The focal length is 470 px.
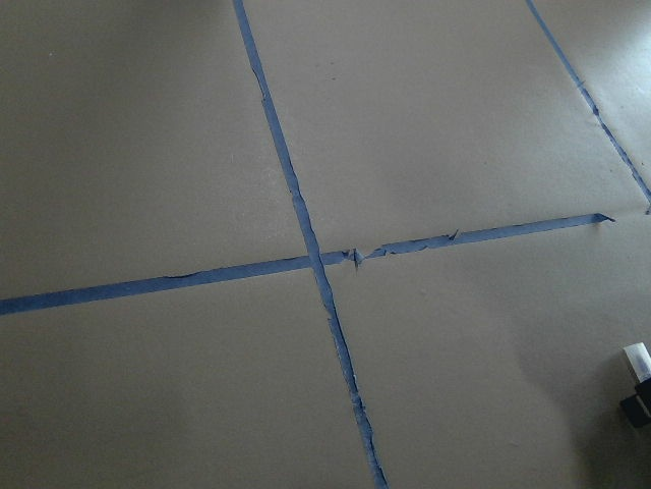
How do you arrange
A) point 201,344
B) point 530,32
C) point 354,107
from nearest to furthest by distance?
point 201,344, point 354,107, point 530,32

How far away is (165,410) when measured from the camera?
0.954 ft

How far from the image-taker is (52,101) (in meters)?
0.366

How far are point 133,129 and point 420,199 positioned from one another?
0.247 metres

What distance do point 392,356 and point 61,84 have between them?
335 mm

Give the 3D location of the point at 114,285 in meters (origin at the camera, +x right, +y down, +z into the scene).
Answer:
(-0.142, 0.026, 0.317)

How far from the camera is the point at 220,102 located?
16.18 inches

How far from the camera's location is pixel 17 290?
0.979 ft

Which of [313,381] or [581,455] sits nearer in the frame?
[313,381]

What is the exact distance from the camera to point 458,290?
1.281 ft

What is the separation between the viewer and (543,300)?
0.410m

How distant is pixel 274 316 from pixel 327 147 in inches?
6.55

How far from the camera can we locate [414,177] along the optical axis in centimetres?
43.4

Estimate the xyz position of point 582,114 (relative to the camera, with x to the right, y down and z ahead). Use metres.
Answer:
(0.298, -0.154, 0.549)

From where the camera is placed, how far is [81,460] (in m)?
0.267

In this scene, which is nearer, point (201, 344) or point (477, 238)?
point (201, 344)

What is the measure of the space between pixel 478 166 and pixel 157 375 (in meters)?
0.344

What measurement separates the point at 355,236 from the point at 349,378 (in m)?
0.115

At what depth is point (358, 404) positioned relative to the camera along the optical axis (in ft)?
1.067

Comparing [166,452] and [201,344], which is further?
[201,344]

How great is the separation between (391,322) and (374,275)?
1.55 inches

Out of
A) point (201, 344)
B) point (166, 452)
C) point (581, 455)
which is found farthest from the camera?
point (581, 455)

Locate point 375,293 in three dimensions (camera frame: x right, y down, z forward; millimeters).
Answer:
(39, 36, 368)
